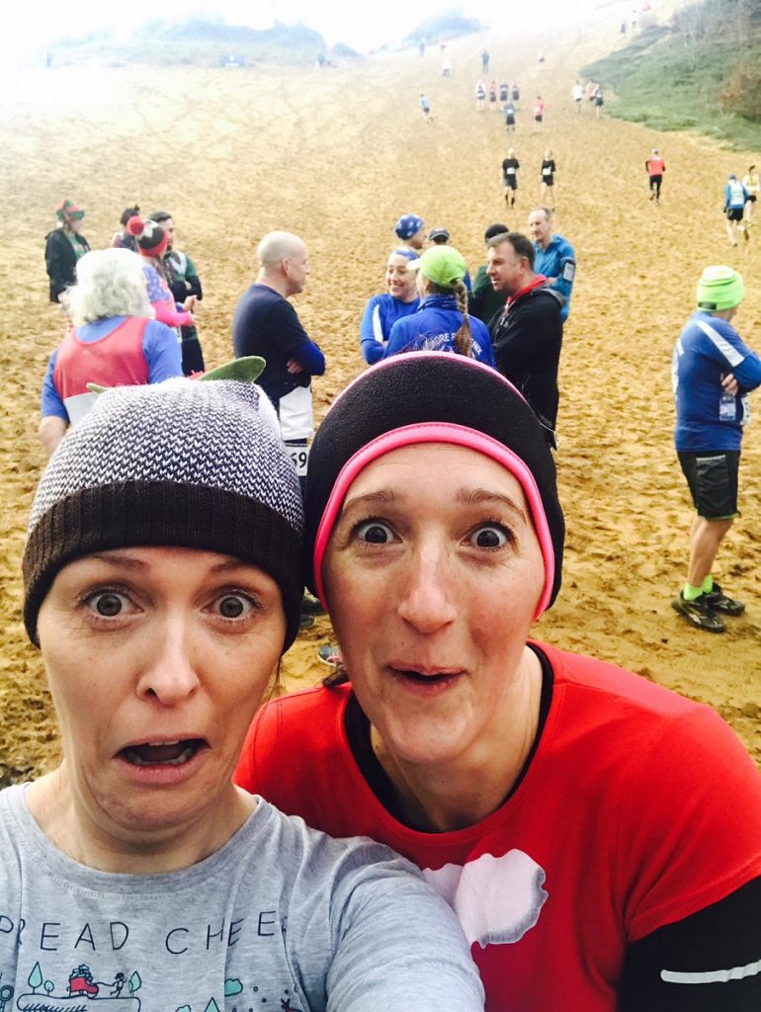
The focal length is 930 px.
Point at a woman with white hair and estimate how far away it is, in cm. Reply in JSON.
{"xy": [104, 340], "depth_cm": 294.5}
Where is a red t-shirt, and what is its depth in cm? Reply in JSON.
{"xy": [101, 360], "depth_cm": 293.0}
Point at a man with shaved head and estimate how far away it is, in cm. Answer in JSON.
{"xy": [282, 337], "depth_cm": 338.9}
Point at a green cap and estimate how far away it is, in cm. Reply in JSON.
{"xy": [440, 265], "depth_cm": 352.1}
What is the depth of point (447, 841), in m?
1.609
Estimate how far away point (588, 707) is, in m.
1.631
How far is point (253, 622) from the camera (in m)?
1.535
